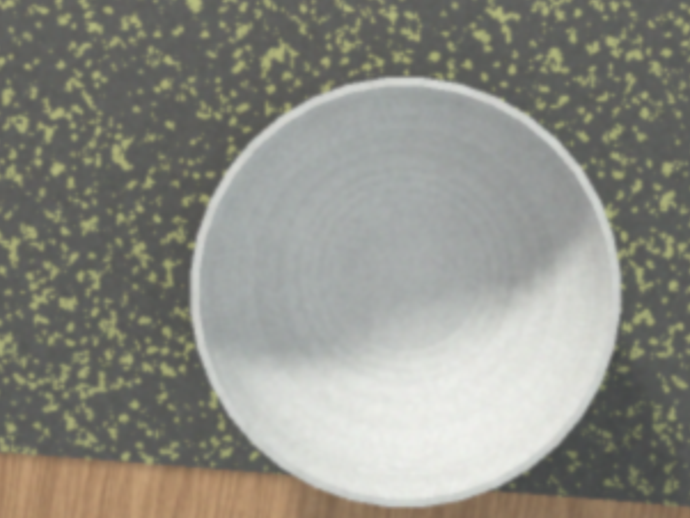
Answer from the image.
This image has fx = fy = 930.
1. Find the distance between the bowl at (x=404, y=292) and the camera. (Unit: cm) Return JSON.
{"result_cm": 40.4}
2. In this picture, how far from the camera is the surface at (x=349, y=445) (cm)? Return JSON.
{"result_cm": 38.9}
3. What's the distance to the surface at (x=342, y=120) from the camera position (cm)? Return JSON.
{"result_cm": 37.1}
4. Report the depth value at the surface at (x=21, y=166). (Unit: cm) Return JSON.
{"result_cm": 41.2}
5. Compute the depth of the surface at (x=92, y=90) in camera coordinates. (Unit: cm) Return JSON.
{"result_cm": 40.5}
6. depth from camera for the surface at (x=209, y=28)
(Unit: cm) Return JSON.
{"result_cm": 39.9}
